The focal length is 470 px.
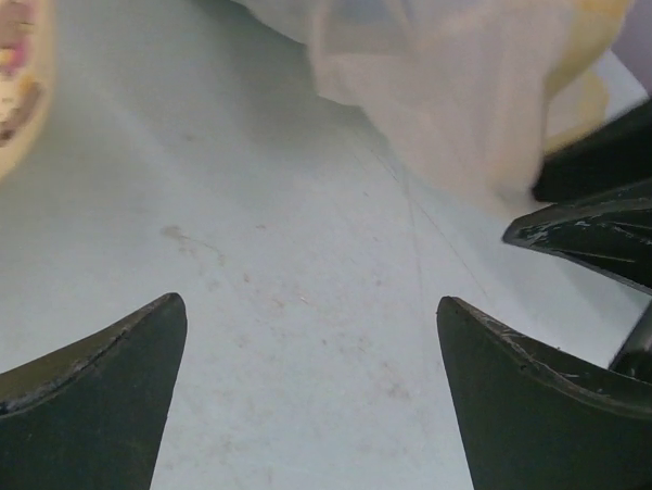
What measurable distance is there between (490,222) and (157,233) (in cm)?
26.4

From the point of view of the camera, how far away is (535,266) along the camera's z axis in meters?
0.390

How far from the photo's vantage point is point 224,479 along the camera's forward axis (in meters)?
0.238

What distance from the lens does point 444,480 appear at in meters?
0.285

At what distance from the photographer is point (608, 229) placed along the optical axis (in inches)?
7.31

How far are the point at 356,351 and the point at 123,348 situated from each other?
0.690ft

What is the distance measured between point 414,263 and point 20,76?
26.0 cm

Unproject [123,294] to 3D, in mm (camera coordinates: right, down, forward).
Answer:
(-113, 28, 254)

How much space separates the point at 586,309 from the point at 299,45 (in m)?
0.325

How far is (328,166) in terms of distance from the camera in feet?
1.137

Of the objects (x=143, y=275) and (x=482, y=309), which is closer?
(x=143, y=275)

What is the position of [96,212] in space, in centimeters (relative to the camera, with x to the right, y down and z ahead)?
(-13.4, -1.9, 26.7)

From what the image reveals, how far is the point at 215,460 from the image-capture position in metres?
0.240

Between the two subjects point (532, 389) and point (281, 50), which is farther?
point (281, 50)

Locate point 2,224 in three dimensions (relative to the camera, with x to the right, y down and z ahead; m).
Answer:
(-0.174, -0.011, 0.244)

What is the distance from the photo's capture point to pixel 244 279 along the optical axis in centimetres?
28.6

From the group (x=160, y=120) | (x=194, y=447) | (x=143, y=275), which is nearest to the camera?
(x=194, y=447)

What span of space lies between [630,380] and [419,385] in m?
0.232

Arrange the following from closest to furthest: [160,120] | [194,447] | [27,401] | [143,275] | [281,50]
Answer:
[27,401] < [194,447] < [143,275] < [160,120] < [281,50]

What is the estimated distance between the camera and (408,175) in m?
0.375

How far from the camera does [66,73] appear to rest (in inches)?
11.57

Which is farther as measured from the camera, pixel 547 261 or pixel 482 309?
pixel 547 261

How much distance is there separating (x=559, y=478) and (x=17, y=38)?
23.1 centimetres
